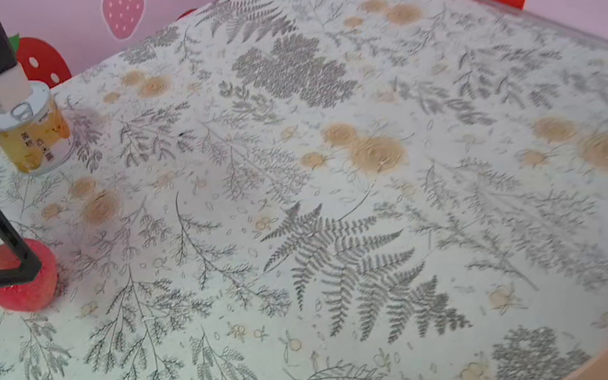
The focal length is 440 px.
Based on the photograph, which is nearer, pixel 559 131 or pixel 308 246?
pixel 308 246

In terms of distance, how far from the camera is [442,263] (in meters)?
0.346

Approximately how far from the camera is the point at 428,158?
416 mm

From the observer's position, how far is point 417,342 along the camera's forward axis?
306 mm

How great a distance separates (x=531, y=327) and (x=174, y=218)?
0.907ft

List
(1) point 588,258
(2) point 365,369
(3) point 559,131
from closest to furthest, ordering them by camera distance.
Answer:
(2) point 365,369
(1) point 588,258
(3) point 559,131

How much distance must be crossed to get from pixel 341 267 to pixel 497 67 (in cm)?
26.8

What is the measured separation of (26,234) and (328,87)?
1.123 feet

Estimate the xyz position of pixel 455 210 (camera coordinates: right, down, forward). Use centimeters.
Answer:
(11.3, 1.7, 37.8)

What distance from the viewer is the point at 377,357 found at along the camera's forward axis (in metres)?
0.298

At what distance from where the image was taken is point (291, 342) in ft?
1.002

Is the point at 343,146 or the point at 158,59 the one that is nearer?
the point at 343,146

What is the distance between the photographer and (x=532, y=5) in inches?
22.52

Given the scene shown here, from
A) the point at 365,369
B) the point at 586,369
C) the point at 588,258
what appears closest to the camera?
the point at 586,369

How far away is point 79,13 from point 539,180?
1.896 feet

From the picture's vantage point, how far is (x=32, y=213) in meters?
0.397

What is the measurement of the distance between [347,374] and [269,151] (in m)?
0.216

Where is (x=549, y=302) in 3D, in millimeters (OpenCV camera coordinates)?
(156, 72, 324)

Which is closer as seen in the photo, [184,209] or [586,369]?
[586,369]

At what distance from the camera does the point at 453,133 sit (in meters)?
0.435

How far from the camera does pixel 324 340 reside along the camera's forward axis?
306 mm

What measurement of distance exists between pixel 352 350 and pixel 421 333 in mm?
47

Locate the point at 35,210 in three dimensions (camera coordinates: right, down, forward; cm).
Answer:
(-27.5, 1.8, 40.0)
